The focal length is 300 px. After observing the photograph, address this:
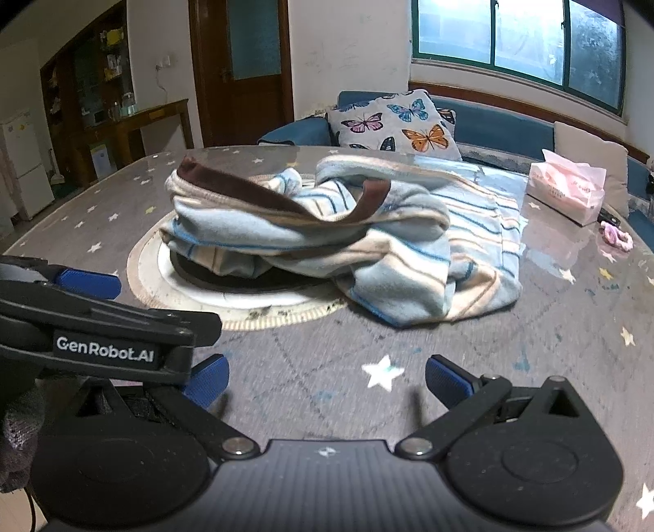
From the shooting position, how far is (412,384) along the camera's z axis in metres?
0.170

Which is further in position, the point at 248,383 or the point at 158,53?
the point at 158,53

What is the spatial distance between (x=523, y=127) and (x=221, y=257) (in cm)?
191.1

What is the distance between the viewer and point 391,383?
0.171m

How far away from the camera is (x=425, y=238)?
0.681ft

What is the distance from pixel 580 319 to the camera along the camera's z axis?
0.645 feet

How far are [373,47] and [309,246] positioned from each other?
200.3cm

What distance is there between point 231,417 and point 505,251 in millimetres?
279

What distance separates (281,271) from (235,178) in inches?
3.71

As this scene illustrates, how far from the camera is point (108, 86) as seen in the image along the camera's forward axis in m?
2.166

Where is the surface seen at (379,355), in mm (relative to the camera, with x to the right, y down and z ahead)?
(34, 47, 189)

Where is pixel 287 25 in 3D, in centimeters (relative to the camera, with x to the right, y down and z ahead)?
(-27.0, -175.9, 150.6)

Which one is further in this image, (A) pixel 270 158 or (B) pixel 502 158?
(B) pixel 502 158

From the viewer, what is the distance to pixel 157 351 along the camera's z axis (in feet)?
0.295

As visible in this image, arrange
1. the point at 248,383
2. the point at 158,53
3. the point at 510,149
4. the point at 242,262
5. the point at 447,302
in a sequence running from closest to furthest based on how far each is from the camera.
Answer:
the point at 248,383, the point at 447,302, the point at 242,262, the point at 510,149, the point at 158,53

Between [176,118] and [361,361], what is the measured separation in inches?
111.18

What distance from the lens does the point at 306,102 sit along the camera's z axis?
6.084ft

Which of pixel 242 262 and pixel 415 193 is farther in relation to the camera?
pixel 242 262

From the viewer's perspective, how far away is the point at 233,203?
0.676 ft

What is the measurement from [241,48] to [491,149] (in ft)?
6.943

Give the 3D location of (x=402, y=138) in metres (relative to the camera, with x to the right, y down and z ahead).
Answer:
(0.374, -0.722, 1.363)

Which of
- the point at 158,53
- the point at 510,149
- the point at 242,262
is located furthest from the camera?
the point at 158,53

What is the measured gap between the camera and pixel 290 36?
156.4 centimetres
